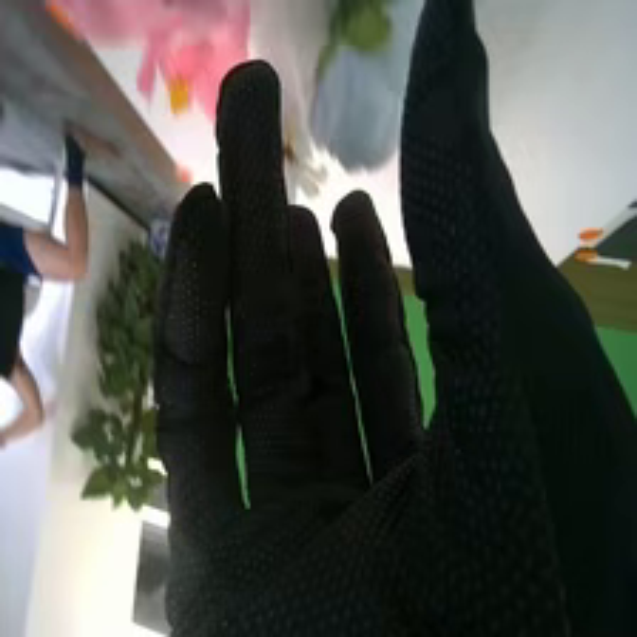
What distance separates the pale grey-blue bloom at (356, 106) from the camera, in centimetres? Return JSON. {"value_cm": 10.8}
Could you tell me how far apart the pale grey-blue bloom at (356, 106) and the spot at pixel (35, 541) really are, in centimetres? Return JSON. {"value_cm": 272.3}
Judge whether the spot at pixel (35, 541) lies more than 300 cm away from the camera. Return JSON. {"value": false}
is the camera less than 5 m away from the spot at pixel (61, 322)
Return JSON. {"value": true}
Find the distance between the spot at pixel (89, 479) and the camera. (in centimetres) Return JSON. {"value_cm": 221.6}
